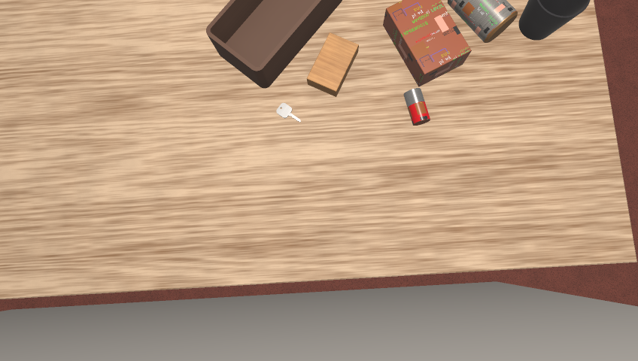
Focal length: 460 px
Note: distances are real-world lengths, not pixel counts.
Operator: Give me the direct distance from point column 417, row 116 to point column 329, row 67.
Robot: Around 19 cm.
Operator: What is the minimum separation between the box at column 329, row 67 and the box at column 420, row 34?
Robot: Around 7 cm.
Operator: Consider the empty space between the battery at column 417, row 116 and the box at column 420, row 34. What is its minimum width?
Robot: Around 1 cm.
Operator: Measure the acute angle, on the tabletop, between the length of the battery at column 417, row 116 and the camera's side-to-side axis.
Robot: Around 75°.
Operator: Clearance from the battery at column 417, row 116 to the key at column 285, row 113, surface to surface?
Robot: Around 20 cm.
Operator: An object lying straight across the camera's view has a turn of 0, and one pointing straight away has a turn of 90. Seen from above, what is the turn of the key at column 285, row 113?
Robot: Around 36°.
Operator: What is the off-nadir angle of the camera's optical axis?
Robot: Around 9°.
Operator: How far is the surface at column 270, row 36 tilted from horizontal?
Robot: Around 0°.
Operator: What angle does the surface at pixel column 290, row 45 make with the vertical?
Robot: Around 0°.
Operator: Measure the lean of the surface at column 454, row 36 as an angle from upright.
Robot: Around 90°.
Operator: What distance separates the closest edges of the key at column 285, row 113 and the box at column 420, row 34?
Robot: Around 23 cm.
